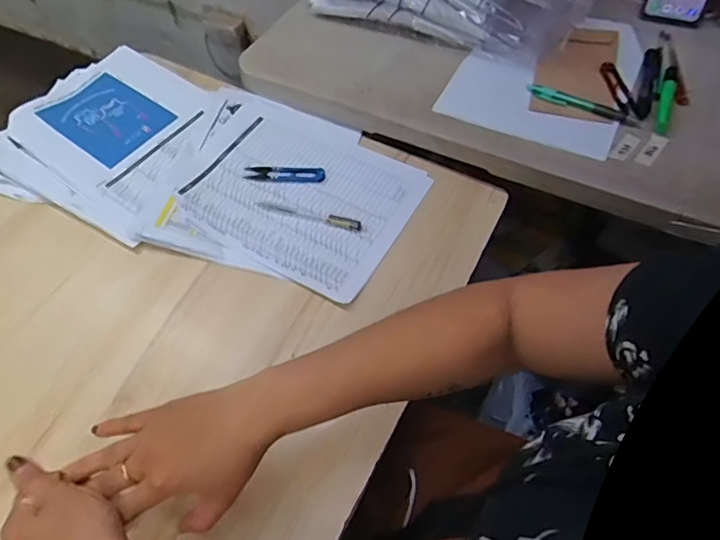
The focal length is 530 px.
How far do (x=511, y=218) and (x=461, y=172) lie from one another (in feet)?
0.918

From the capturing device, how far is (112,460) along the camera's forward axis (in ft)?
1.307

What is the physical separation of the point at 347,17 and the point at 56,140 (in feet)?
1.437

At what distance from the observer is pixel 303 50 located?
2.391 feet

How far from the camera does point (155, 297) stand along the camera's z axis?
58.3 centimetres

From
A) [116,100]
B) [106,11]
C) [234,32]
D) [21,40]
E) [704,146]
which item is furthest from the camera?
[21,40]

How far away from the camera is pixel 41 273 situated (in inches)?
23.93

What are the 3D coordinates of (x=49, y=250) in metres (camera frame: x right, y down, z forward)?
(-0.363, -0.023, 0.623)

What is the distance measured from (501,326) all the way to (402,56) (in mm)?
511

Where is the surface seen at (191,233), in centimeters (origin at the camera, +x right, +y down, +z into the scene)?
(-19.7, -4.3, 61.9)

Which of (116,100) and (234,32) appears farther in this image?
(234,32)

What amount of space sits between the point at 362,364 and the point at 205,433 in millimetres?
124

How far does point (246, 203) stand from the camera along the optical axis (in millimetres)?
649

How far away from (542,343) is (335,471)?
219 mm

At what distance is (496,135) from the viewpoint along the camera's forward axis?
637 mm

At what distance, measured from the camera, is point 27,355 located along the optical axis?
0.555 m

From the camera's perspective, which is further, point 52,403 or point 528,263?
point 528,263

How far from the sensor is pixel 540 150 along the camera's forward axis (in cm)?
61.8

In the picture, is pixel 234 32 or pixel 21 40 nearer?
pixel 234 32

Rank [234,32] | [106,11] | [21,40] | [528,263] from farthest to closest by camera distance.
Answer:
1. [21,40]
2. [106,11]
3. [234,32]
4. [528,263]

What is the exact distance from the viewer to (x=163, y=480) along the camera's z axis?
370mm

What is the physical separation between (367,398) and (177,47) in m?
1.747

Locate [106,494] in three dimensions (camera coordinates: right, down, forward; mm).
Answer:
(-186, 165, 390)
